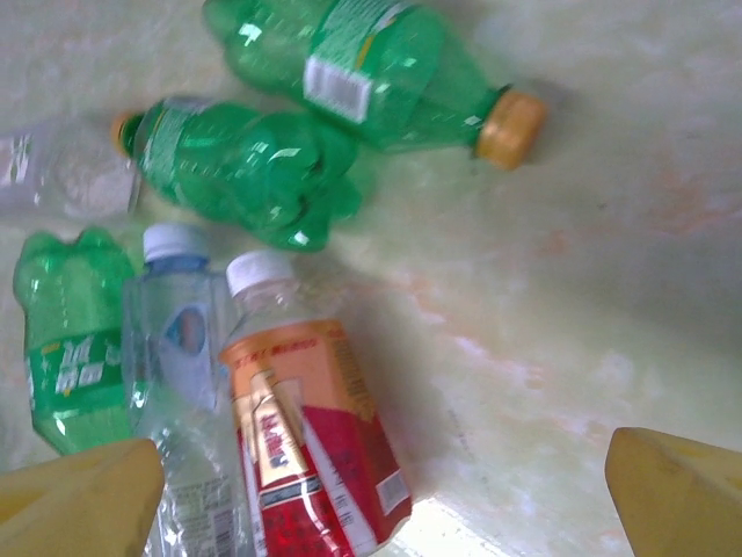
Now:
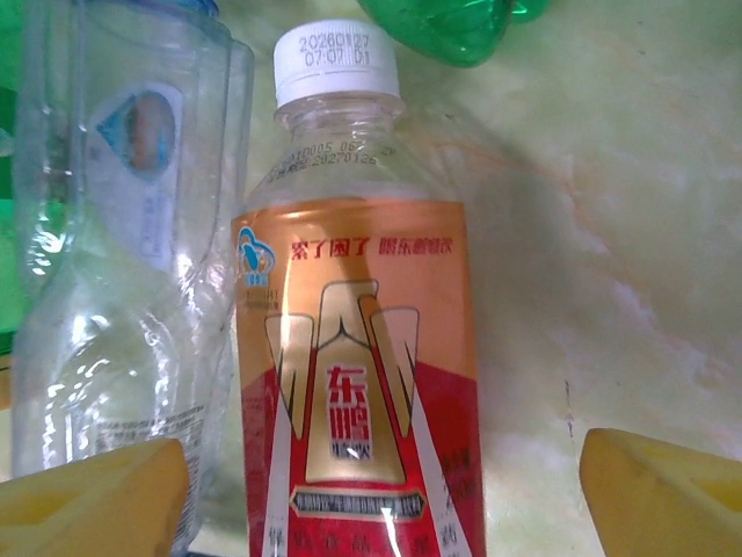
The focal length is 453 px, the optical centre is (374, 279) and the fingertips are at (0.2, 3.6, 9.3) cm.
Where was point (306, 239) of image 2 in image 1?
[240, 357]
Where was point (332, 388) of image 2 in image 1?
[263, 429]
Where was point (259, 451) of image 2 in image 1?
[242, 479]
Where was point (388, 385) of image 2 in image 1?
[289, 420]
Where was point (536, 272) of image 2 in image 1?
[409, 346]
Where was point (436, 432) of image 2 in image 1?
[324, 442]
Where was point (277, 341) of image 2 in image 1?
[237, 412]
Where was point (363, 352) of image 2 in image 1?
[274, 405]
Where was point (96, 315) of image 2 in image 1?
[163, 430]
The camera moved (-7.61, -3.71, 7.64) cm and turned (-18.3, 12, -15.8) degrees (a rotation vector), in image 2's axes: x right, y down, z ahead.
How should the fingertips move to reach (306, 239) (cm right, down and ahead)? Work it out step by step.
Match in image 1: (240, 357)
Lens distortion: small
Corrected for the turn = (240, 357) rotated by (18.3, -12, 15.8) degrees = (129, 155)
Disparity in x = 129 - 306 = -177 px
Pixels from centre = 129 - 374 = -245 px
Depth = (focal length · move right - pixels from centre · move ahead) / disparity = (453 · (-7.61) - (-245) · 7.64) / (-177) = (-3447.33 - (-1871.8)) / (-177) = -1575.53 / (-177) = 8.9 cm
Right of the camera = (x - centre x) · depth / focal length = (306 - 374) · 8.9 / 453 = -1.3 cm
Down from the camera = (y - centre y) · depth / focal length = (239 - 279) · 8.9 / 453 = -0.8 cm
From the fingertips = (right, down, depth) - fingertips = (-1.3, -0.8, 8.9) - (0.2, 3.6, 9.3) = (-1.5, -4.4, -0.4) cm
Between the fingers? no
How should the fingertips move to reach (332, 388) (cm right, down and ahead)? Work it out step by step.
Match in image 1: (263, 429)
Lens distortion: small
Corrected for the turn = (263, 429) rotated by (18.3, -12, 15.8) degrees = (144, 236)
Disparity in x = 144 - 332 = -188 px
Pixels from centre = 144 - 374 = -230 px
Depth = (focal length · move right - pixels from centre · move ahead) / disparity = (453 · (-7.61) - (-230) · 7.64) / (-188) = (-3447.33 - (-1757.2)) / (-188) = -1690.13 / (-188) = 9.0 cm
Right of the camera = (x - centre x) · depth / focal length = (332 - 374) · 9.0 / 453 = -0.8 cm
Down from the camera = (y - centre y) · depth / focal length = (388 - 279) · 9.0 / 453 = 2.2 cm
From the fingertips = (right, down, depth) - fingertips = (-0.8, 2.2, 9.0) - (0.2, 3.6, 9.3) = (-1.0, -1.4, -0.3) cm
Between the fingers? maybe
